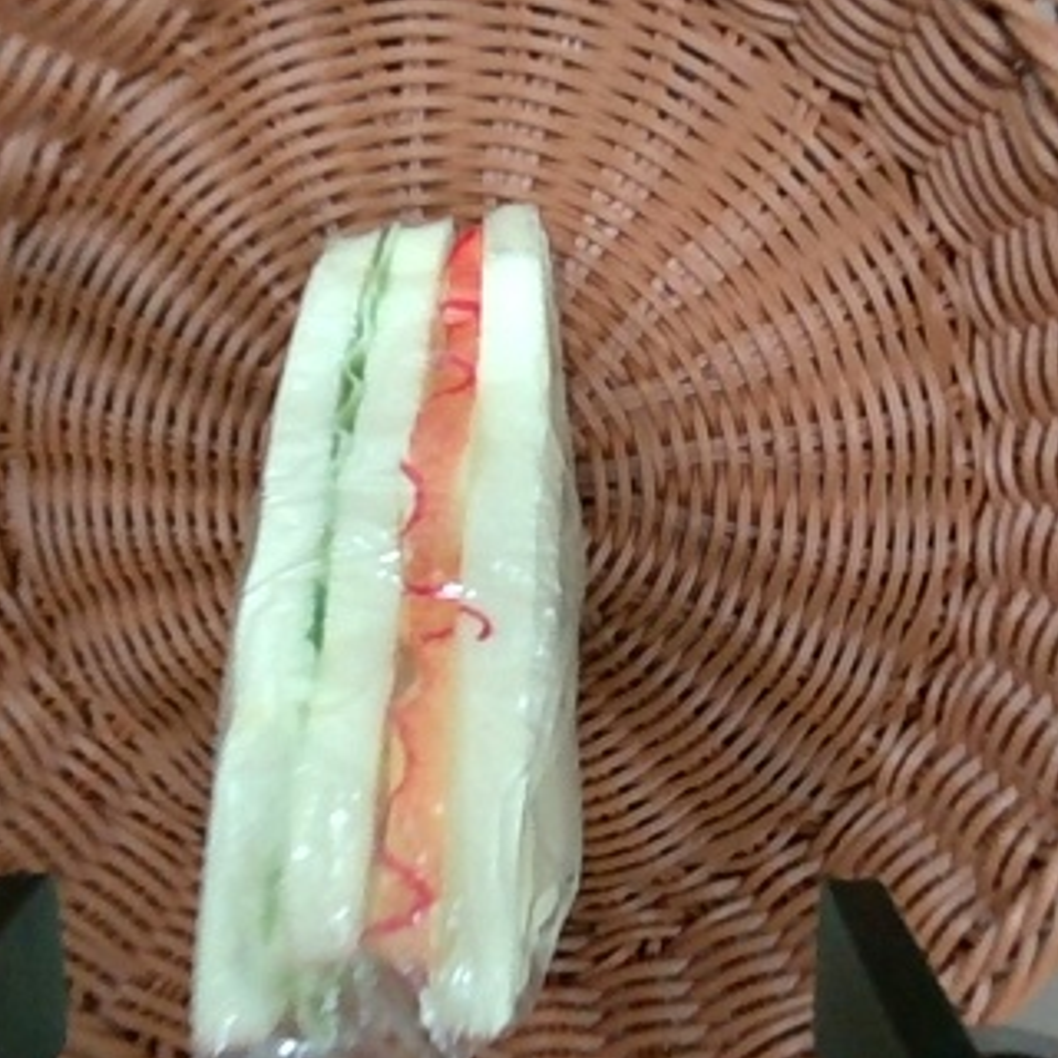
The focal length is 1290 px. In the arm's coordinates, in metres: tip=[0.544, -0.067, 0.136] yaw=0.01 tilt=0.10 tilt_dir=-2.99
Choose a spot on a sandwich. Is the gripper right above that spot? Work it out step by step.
Sandwich: at (408, 672)
Where the gripper would land: (481, 799)
Error right in the picture ≈ -0.013 m
Error up in the picture ≈ 0.016 m
Picture right, in the arm's axes = (cos(yaw), sin(yaw)) = (cos(0.01), sin(0.01)) = (1.000, 0.010)
Picture up, in the arm's axes = (-sin(yaw), cos(yaw)) = (-0.010, 1.000)
Move = error right × picture right + error up × picture up = -0.013 × (1.000, 0.010) + 0.016 × (-0.010, 1.000) = (-0.013, 0.016) m
New position = tip + move = (0.544, -0.067) + (-0.013, 0.016) = (0.531, -0.051) m
Length of the move = √((-0.013)² + 0.016²) = 0.021 m
Lined up (within 0.02 m)? 0.021 ≥ 0.02, so no
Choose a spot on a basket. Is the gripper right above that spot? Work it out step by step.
Basket: at (900, 338)
Where the gripper would land: (481, 799)
Error right in the picture ≈ 0.078 m
Error up in the picture ≈ 0.061 m
Picture right, in the arm's axes = (cos(yaw), sin(yaw)) = (cos(0.01), sin(0.01)) = (1.000, 0.010)
Picture up, in the arm's axes = (-sin(yaw), cos(yaw)) = (-0.010, 1.000)
Move = error right × picture right + error up × picture up = 0.078 × (1.000, 0.010) + 0.061 × (-0.010, 1.000) = (0.077, 0.062) m
New position = tip + move = (0.544, -0.067) + (0.077, 0.062) = (0.621, -0.005) m
Length of the move = √(0.077² + 0.062²) = 0.099 m
Lined up (within 0.02 m)? 0.099 ≥ 0.02, so no
